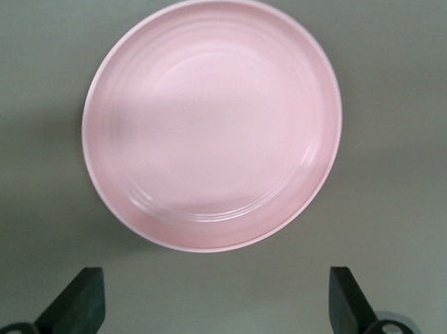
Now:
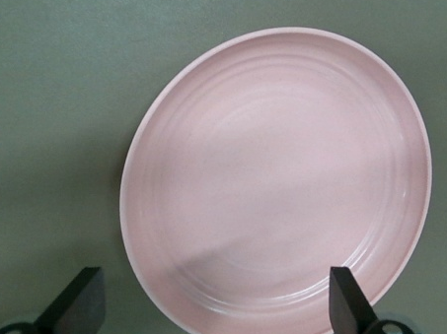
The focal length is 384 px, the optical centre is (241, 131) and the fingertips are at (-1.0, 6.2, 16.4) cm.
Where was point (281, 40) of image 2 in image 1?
[235, 8]
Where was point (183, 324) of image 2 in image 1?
[138, 231]
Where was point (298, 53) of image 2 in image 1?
[248, 21]
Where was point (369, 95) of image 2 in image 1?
[303, 68]
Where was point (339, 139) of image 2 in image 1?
[273, 100]
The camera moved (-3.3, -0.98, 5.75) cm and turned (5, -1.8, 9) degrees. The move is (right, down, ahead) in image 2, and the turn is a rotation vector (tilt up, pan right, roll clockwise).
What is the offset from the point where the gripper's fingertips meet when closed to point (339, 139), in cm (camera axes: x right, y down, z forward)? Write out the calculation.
In image 1: (273, 100)
Lens distortion: small
Without the rotation = (273, 100) rotated by (-5, 1.8, -9) degrees = (282, 128)
Disparity in x = 282 - 339 = -57 px
Pixels from centre = 282 - 241 = 41 px
Depth = (focal length * move right - pixels from centre * move ahead) / disparity = (384 * (-3.3) - 41 * 5.75) / (-57) = (-1267.2 - 235.75) / (-57) = -1502.95 / (-57) = 26.4 cm
Right of the camera = (x - centre x) * depth / focal length = (339 - 241) * 26.4 / 384 = 6.7 cm
Down from the camera = (y - centre y) * depth / focal length = (139 - 131) * 26.4 / 384 = 0.5 cm
From the fingertips = (right, down, depth) - fingertips = (6.7, 0.5, 26.4) - (-1.0, 6.2, 16.4) = (7.7, -5.7, 10.0) cm
Would the fingertips close on that exact spot? no
